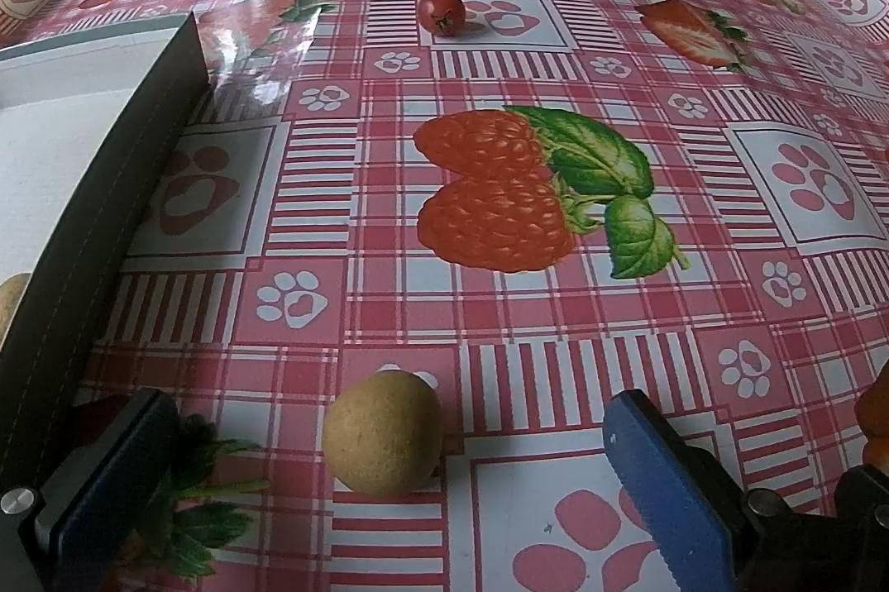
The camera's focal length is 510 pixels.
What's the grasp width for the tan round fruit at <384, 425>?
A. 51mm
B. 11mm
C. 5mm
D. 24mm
D. 24mm

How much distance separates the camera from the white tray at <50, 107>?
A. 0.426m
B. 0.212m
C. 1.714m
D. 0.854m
B. 0.212m

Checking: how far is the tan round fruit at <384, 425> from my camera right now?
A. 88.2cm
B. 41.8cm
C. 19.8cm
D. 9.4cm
D. 9.4cm

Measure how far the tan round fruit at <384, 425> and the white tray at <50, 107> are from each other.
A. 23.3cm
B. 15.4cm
A. 23.3cm

